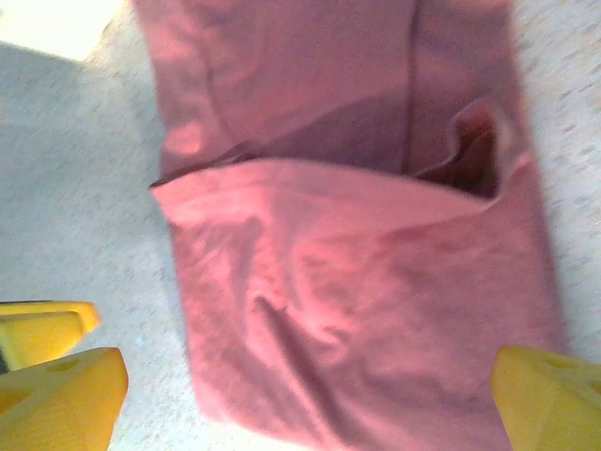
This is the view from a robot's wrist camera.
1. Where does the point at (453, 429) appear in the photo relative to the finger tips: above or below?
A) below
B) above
A
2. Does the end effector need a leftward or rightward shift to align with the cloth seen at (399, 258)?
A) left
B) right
B
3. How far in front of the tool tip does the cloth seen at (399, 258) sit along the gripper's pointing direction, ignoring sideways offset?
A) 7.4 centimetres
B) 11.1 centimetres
B
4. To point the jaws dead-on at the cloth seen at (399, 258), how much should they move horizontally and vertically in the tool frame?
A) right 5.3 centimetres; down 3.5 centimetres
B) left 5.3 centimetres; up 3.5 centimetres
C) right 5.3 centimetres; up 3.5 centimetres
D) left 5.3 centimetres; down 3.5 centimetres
A
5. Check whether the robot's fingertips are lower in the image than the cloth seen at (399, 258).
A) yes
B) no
A
